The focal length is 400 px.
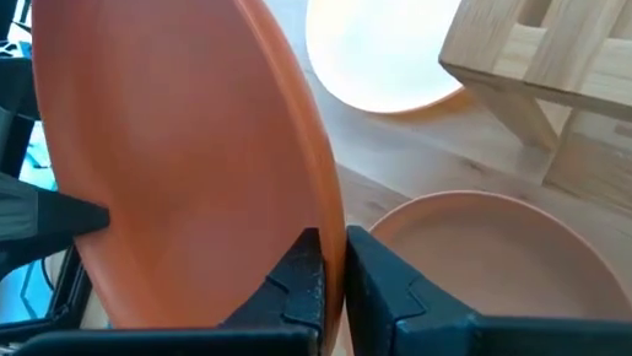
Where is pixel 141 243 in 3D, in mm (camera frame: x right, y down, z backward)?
(-89, 33, -197)

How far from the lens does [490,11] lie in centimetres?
12.9

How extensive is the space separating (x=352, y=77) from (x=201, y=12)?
243mm

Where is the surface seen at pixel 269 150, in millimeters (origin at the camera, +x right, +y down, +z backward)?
(-15, -9, -123)

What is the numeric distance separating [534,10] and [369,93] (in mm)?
217

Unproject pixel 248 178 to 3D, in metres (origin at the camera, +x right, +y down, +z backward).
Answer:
(-0.023, 0.000, -0.135)

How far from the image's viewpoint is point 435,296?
0.069 m

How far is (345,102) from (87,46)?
207 mm

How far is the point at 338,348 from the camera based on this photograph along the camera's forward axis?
0.335 meters

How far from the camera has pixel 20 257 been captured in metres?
0.213

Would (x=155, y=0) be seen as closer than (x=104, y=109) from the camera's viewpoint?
Yes

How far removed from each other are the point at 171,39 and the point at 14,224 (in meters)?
0.133

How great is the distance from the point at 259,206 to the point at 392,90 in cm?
22.7

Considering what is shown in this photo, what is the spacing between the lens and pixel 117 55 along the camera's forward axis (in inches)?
6.42

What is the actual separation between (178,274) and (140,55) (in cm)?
9.6

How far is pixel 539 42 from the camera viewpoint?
0.120 m

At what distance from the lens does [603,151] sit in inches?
9.76

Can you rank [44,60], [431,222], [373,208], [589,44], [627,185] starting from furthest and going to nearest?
1. [373,208]
2. [431,222]
3. [627,185]
4. [44,60]
5. [589,44]

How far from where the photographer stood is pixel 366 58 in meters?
0.349

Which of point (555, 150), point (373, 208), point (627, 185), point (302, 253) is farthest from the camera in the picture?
point (373, 208)

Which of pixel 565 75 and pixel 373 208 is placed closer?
pixel 565 75

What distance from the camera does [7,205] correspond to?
0.192 m
